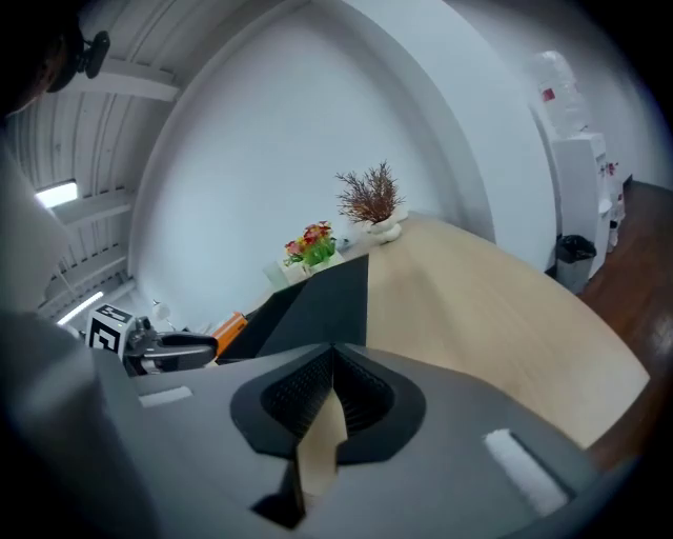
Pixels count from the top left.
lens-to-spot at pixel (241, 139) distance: 799mm.
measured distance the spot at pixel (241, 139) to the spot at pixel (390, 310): 1297mm.
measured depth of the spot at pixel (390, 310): 258mm.
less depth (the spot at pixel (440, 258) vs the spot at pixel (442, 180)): The spot at pixel (440, 258).
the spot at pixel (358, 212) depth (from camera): 545mm.
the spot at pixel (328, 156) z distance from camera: 799mm.
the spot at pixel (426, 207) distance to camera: 823mm.
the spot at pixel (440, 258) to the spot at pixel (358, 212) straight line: 332mm.
